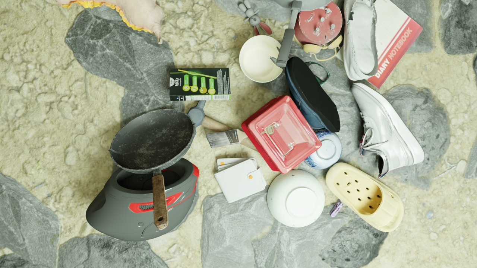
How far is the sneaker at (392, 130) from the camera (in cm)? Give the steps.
Opposite edges: (353, 82), (413, 165)
True size across the line of sight ≈ 26.3 cm
Size in pixels = √((413 - 353)² + (165 - 82)²) = 102 px
Focal length ≈ 340 px
Depth = focal length · true size / size in pixels = 340 · 26.3 / 102 = 87.7 cm
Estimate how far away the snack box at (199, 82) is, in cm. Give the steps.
Opposite edges: (169, 84), (230, 83)
True size across the line of sight ≈ 15.3 cm
Size in pixels = √((230 - 169)² + (84 - 83)²) = 61 px
Depth = focal length · true size / size in pixels = 340 · 15.3 / 61 = 85.3 cm
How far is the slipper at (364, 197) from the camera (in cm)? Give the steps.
Opposite edges: (330, 168), (400, 222)
True size across the line of sight ≈ 23.2 cm
Size in pixels = √((400 - 330)² + (222 - 168)²) = 88 px
Depth = focal length · true size / size in pixels = 340 · 23.2 / 88 = 89.6 cm
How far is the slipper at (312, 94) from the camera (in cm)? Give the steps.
Opposite edges: (288, 60), (337, 132)
True size across the line of sight ≈ 21.2 cm
Size in pixels = √((337 - 288)² + (132 - 60)²) = 87 px
Depth = focal length · true size / size in pixels = 340 · 21.2 / 87 = 82.9 cm
